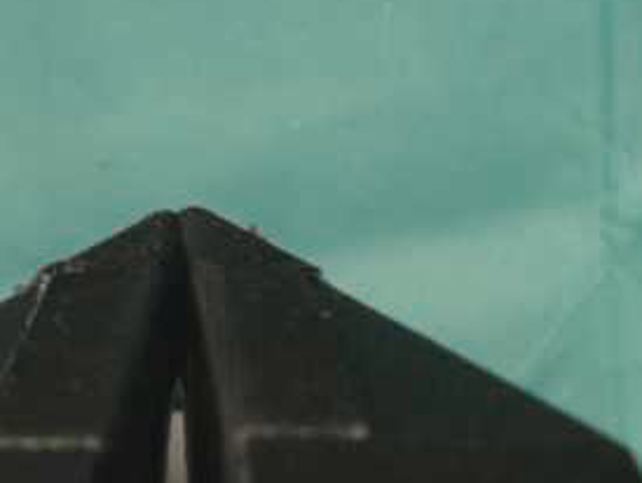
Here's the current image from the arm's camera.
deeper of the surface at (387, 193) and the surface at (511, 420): the surface at (387, 193)
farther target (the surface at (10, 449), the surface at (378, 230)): the surface at (378, 230)
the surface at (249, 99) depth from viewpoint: 40.9 cm
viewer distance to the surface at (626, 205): 42.7 cm
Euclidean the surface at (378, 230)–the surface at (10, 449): 34.2 cm
